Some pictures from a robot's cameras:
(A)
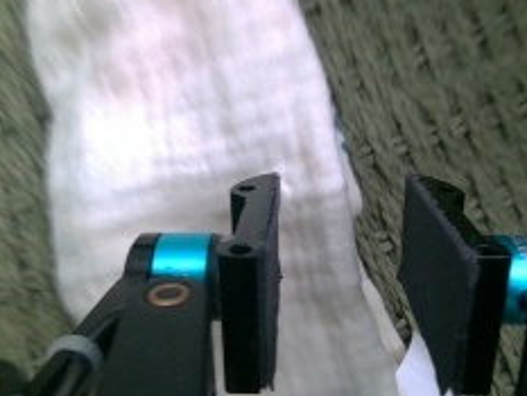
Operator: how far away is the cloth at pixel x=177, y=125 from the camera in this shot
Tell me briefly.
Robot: Roughly 13.8cm from the viewpoint.
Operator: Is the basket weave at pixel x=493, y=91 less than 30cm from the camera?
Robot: Yes
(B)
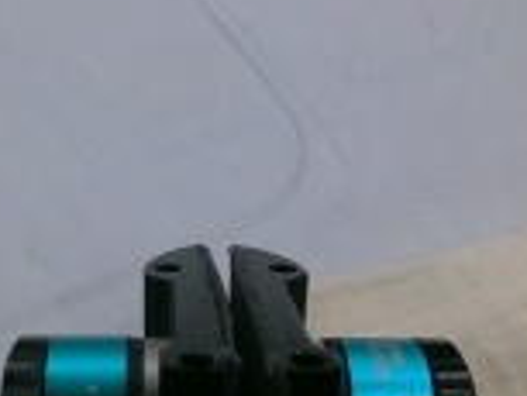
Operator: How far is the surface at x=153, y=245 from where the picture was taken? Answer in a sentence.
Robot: The camera is 15.9cm from the surface at x=153, y=245.
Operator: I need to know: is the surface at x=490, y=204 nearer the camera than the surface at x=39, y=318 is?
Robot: No
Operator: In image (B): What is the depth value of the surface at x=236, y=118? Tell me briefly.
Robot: 18.9cm, roughly.
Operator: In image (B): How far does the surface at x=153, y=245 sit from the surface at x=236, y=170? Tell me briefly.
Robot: Estimated: 3.1cm.
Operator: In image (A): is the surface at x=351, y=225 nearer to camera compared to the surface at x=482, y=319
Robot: No
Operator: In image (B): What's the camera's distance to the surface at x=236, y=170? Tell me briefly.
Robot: 17.8cm, roughly.
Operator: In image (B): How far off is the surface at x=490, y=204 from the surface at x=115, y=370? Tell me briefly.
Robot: approx 13.3cm
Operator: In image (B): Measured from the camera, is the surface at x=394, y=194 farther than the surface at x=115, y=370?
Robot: Yes
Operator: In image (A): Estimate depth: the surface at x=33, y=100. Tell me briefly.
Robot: Close to 14.3cm.
